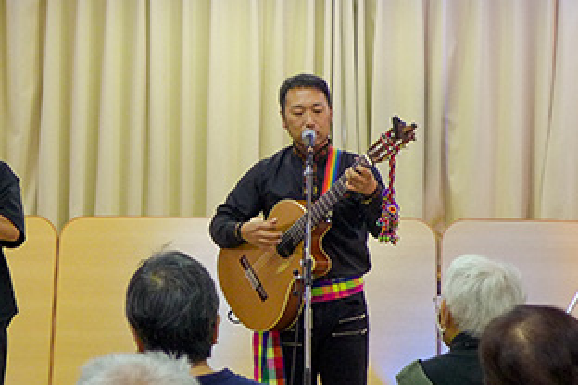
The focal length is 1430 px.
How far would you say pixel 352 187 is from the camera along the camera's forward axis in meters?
5.02

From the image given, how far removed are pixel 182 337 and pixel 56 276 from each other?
13.1 ft

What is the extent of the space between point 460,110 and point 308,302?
9.53 ft

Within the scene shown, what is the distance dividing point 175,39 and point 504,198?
1.93 m

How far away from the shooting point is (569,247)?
23.5 ft

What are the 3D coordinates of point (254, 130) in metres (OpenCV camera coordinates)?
(-0.18, -0.33, 7.59)

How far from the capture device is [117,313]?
7070mm

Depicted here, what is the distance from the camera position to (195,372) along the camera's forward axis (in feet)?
10.7

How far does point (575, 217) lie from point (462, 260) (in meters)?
3.77

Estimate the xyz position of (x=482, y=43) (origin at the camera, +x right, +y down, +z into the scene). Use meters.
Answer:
(1.00, -0.78, 7.55)

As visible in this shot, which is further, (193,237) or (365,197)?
(193,237)

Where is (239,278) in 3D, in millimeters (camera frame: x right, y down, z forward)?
(-192, 336, 5600)

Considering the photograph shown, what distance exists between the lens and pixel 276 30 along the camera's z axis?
758cm

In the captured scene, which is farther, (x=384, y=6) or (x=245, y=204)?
(x=384, y=6)

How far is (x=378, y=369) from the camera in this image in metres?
7.05

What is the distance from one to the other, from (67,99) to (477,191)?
2236 mm

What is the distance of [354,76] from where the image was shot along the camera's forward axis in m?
7.58

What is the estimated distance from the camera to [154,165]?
7.63 meters

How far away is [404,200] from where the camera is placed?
7.54m

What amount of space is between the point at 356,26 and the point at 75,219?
1804mm
